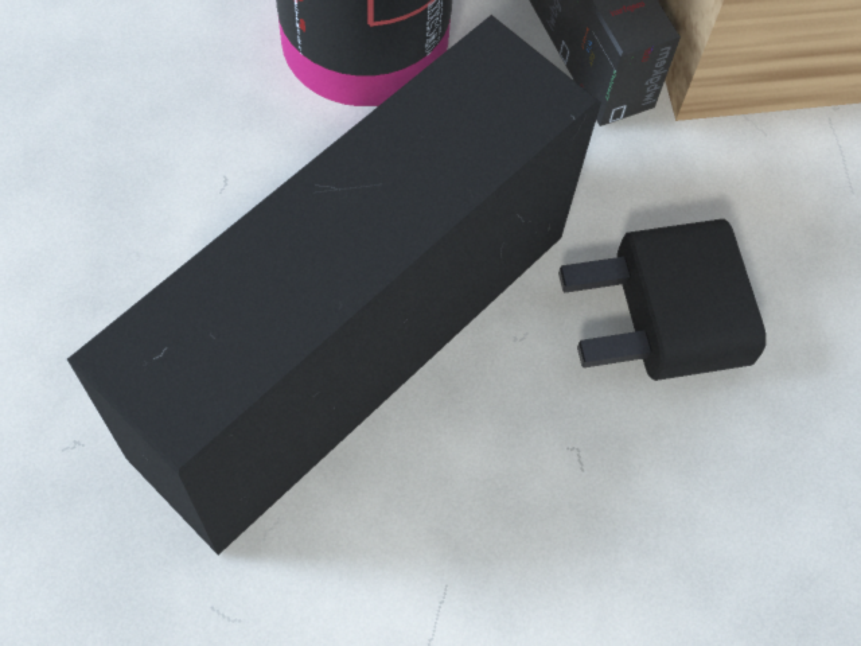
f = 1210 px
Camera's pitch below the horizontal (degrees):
65
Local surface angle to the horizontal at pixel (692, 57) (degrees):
90
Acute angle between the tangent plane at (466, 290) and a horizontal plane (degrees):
90
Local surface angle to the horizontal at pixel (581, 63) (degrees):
90
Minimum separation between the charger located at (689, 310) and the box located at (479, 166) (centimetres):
0.8
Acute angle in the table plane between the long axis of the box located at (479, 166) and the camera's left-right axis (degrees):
46
